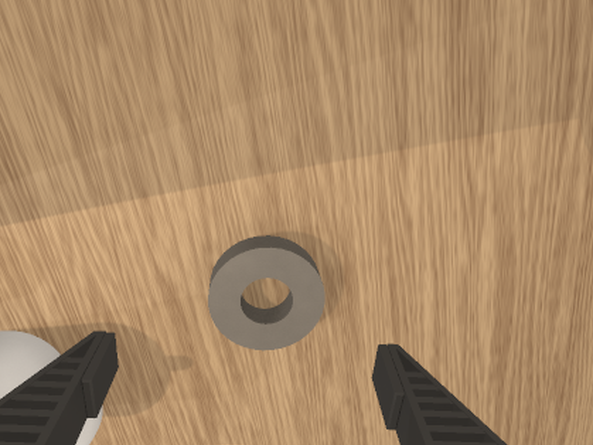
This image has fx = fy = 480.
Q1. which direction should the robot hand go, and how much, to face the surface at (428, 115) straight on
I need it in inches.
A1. 3.8 right and 1.3 up

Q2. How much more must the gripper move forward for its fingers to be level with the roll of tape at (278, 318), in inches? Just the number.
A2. 5.8

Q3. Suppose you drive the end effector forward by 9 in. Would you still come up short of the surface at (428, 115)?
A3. no

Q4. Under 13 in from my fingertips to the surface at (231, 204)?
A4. yes

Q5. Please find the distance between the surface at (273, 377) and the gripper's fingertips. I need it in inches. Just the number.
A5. 8.5

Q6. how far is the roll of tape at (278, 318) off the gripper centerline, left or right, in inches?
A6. 0.5 right

